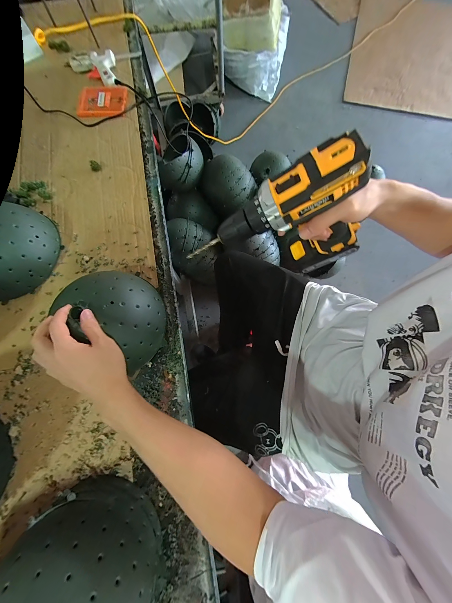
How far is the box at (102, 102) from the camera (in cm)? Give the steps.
Endpoints: (78, 102), (127, 101)
Actual size: about 12.8 cm
Apparent size = sqrt((127 - 78)^2 + (102 - 101)^2) = 49 px
Focal length: about 210 px
Distance from the camera = focal length * actual size / apparent size = 210 * 12.8 / 49 = 54.9 cm
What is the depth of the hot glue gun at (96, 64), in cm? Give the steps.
Endpoints: (68, 62), (116, 62)
Actual size: about 12.6 cm
Apparent size = 116 - 68 = 48 px
Distance from the camera = focal length * actual size / apparent size = 210 * 12.6 / 48 = 55.1 cm
